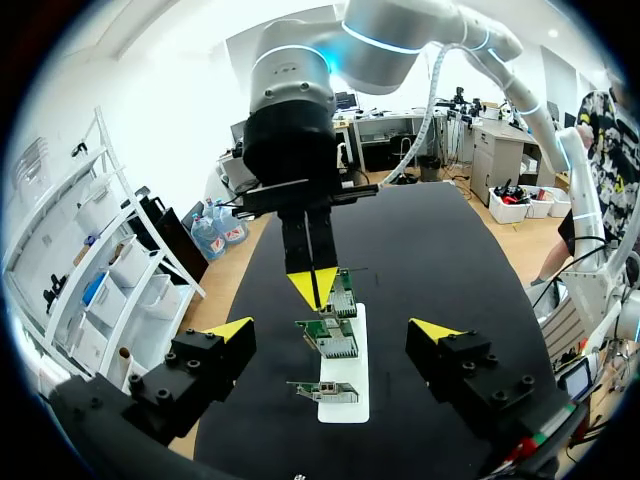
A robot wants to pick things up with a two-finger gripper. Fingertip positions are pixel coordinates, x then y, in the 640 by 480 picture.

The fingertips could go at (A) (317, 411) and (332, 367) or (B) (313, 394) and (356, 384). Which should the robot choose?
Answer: A

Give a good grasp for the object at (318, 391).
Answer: [[324, 378], [324, 403]]

